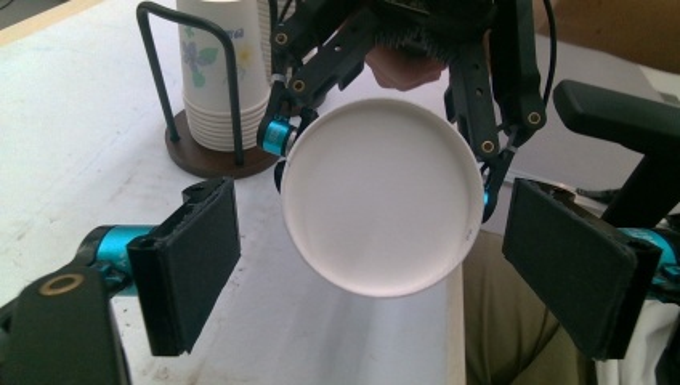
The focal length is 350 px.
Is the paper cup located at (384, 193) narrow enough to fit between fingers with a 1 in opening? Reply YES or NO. NO
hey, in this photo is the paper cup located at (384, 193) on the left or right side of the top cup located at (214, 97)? right
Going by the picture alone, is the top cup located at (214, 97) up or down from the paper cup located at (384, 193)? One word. up
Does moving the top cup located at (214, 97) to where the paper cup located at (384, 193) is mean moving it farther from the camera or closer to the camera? closer
